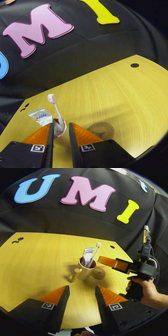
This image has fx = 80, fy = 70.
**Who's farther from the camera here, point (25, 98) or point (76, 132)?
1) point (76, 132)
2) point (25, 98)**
2) point (25, 98)

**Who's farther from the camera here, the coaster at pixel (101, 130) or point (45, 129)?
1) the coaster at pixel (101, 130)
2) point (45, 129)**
1) the coaster at pixel (101, 130)

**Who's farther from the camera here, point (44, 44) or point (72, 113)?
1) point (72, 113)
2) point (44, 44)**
2) point (44, 44)

